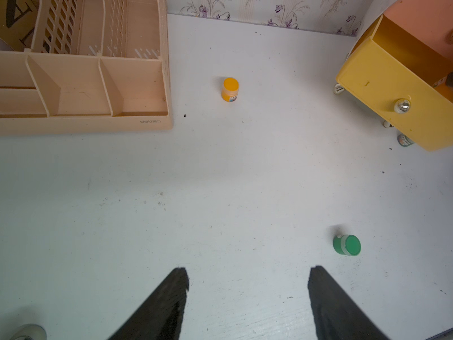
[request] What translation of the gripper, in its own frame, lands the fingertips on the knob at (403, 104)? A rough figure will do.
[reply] Right 250 millimetres, up 34 millimetres and forward 257 millimetres
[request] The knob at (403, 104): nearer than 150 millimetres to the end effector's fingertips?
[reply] Nope
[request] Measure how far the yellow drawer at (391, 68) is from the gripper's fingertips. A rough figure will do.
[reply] About 352 millimetres
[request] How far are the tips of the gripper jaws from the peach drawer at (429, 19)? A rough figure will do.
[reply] About 431 millimetres
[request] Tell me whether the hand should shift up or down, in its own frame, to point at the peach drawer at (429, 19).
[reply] Up
